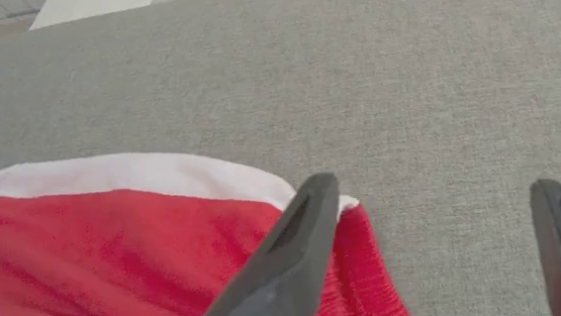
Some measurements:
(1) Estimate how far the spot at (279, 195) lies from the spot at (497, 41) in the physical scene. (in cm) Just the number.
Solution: 14.7
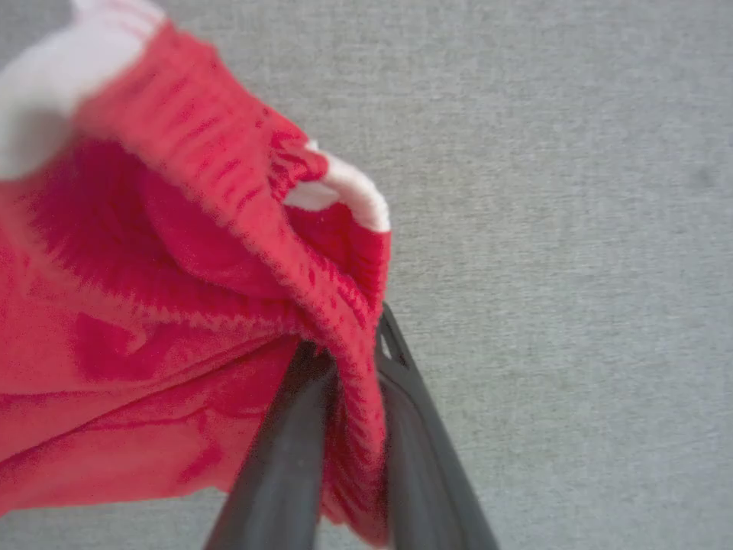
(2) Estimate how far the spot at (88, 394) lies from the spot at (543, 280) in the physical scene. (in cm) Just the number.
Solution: 15.0
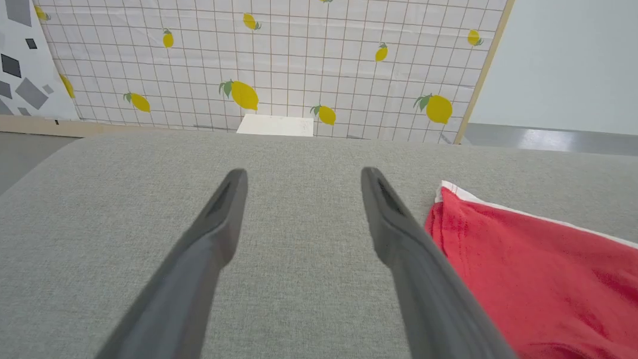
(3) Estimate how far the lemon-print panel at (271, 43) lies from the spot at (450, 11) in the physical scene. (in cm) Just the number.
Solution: 46.1
